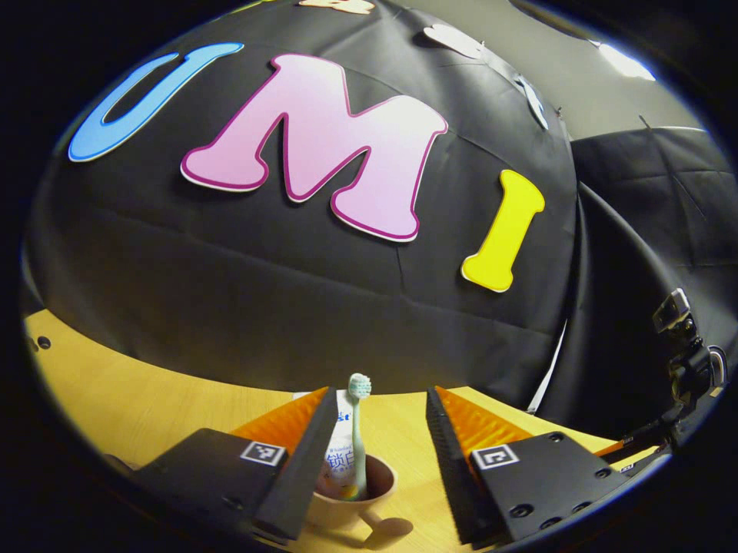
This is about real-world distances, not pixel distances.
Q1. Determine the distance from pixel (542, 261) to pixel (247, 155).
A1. roughly 70.5 centimeters

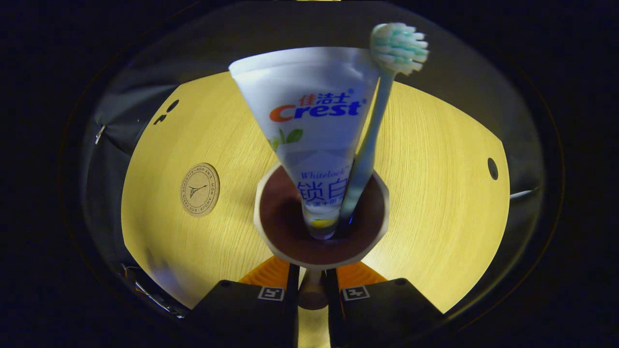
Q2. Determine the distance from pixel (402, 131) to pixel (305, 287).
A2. roughly 24.4 centimeters

